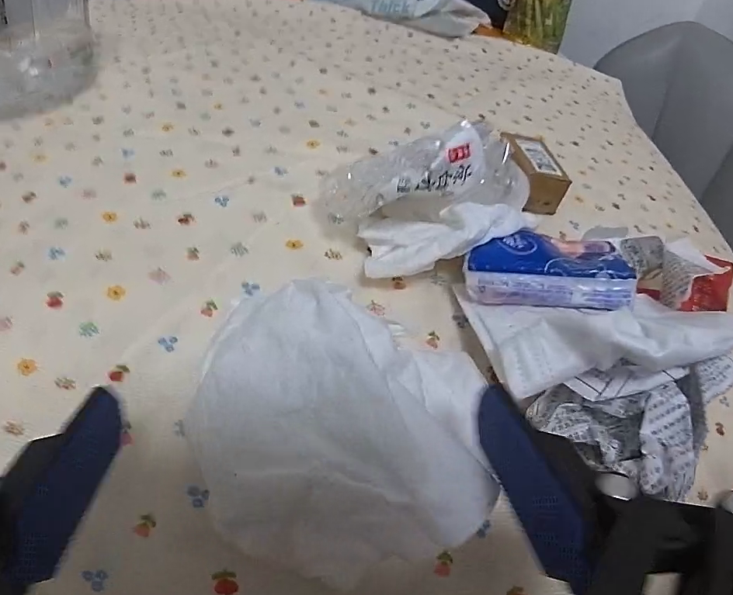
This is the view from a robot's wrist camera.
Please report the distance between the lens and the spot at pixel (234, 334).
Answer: 0.128 meters
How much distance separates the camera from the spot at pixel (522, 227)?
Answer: 0.213 meters
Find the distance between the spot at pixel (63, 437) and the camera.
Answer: 0.078 meters
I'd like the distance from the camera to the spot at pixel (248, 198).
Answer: 0.225 meters
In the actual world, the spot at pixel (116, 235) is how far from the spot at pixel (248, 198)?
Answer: 0.067 meters
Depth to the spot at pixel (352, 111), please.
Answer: 0.312 meters
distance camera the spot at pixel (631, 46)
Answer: 0.585 meters
